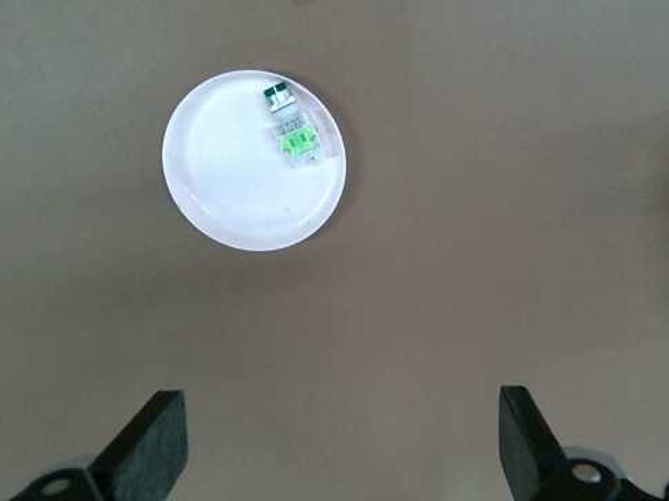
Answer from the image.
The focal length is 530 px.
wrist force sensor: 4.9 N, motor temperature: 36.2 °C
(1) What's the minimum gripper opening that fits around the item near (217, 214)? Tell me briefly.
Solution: The width across the item near (217, 214) works out to 18.8cm.
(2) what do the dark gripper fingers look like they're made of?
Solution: black plastic or rubber
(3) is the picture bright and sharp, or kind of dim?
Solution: it's fairly clear but a bit dim, with soft shadows on the surface.
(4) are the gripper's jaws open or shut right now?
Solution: the gripper is open, with its two fingers spread wide apart.
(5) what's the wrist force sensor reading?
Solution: 4.9 N
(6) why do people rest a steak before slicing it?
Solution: resting lets the juices settle back into the meat so less runs out when you cut it.
